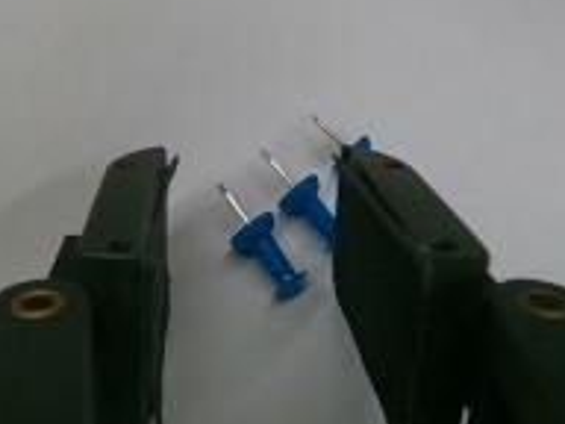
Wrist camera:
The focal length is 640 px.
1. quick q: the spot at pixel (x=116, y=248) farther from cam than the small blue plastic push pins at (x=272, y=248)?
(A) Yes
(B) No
(B) No
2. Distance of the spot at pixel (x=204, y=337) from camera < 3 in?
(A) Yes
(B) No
(B) No
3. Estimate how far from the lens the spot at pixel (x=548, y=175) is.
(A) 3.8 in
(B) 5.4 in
(B) 5.4 in
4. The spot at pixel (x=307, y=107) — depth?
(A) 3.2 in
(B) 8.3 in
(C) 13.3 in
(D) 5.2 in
(D) 5.2 in
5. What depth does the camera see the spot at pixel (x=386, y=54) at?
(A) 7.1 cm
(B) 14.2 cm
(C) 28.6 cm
(B) 14.2 cm
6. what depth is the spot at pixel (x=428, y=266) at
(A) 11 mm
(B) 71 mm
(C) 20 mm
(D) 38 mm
(B) 71 mm
